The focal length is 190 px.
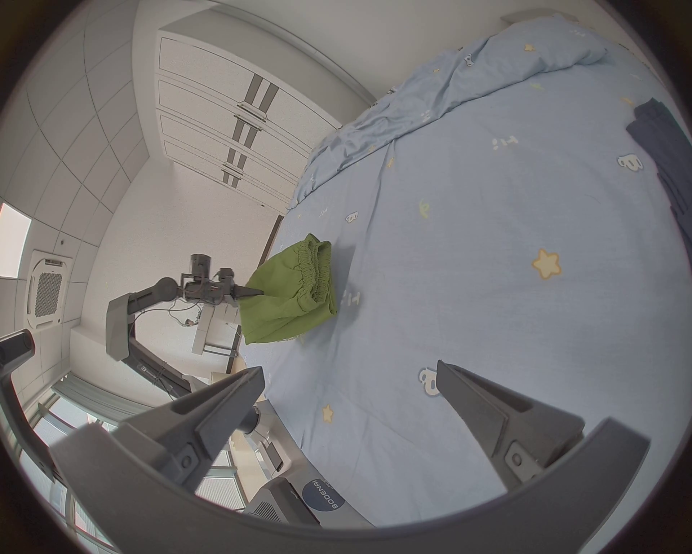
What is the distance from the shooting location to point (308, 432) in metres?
0.336

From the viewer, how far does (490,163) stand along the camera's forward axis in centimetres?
23.7

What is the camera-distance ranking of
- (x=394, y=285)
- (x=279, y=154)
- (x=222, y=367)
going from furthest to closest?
(x=222, y=367) > (x=279, y=154) > (x=394, y=285)

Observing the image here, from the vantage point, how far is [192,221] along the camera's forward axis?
2318mm

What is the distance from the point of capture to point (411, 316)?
273mm

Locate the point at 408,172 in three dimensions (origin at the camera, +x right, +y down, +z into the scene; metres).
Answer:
(0.152, -0.252, 0.398)

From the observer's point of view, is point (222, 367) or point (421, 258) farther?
point (222, 367)

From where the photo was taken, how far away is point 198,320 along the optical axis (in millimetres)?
2521

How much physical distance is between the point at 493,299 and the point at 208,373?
153.32 inches

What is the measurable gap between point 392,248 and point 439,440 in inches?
12.53

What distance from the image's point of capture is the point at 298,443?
0.340m

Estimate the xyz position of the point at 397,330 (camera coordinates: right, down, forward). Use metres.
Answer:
(0.084, 0.083, 0.283)

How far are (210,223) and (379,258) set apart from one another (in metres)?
3.146

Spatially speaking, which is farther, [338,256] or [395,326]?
[338,256]

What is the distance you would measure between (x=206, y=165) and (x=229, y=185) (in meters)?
0.379

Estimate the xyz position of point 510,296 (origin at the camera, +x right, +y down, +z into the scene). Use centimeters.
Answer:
(19.6, 2.2, 17.5)

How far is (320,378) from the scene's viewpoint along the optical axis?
1.231 feet

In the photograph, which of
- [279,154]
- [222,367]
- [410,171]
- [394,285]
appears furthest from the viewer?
[222,367]

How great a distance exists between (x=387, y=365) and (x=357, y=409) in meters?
0.098

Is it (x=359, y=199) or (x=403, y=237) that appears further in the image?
(x=359, y=199)

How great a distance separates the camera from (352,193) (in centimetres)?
57.7

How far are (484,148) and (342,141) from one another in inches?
24.71

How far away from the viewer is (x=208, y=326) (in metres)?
2.679
